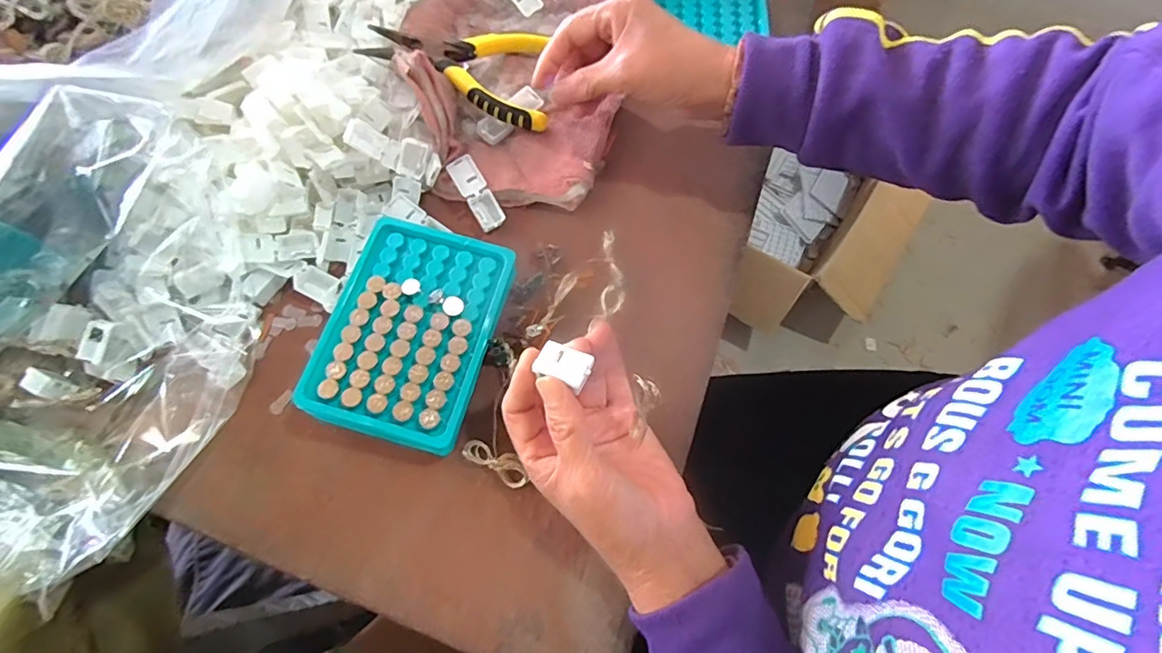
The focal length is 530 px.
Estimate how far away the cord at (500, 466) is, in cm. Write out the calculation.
Opposite edges: (466, 442), (528, 483)
Actual size: about 4.6 cm
Size in pixels = sqrt((528 - 466)^2 + (483 - 442)^2) = 74 px
Depth = focal length * actual size / size in pixels = 530 * 4.6 / 74 = 32.9 cm
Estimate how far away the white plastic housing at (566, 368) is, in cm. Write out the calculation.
Opposite edges: (538, 354), (588, 377)
Actual size: about 2.8 cm
Size in pixels = sqrt((588 - 538)^2 + (377 - 354)^2) = 55 px
Depth = focal length * actual size / size in pixels = 530 * 2.8 / 55 = 27.0 cm
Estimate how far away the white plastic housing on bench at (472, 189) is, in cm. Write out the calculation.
Opposite edges: (455, 159), (498, 227)
Actual size: about 6.0 cm
Size in pixels = sqrt((498 - 455)^2 + (227 - 159)^2) = 80 px
Depth = focal length * actual size / size in pixels = 530 * 6.0 / 80 = 39.8 cm
